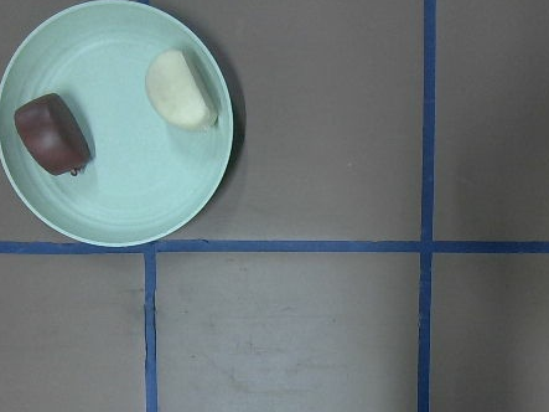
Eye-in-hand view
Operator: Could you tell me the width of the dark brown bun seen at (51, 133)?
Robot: My estimate is 45 millimetres.
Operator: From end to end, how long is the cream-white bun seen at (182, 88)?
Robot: It's about 65 millimetres long.
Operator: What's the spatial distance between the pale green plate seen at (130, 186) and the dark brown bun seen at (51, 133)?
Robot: About 73 millimetres, straight-line.
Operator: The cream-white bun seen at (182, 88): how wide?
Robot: Maybe 44 millimetres.
